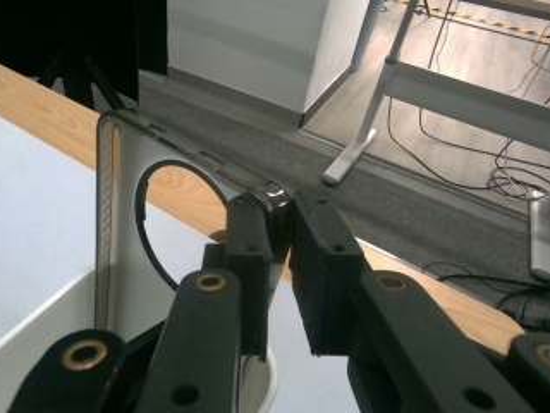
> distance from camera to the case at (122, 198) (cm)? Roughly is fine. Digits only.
13
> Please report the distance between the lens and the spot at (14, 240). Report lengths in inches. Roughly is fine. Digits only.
11
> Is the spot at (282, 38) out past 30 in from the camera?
Yes.
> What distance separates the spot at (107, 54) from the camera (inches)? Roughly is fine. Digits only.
52
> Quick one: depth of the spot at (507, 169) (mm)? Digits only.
1780
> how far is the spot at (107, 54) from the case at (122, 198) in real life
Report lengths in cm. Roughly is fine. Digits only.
144
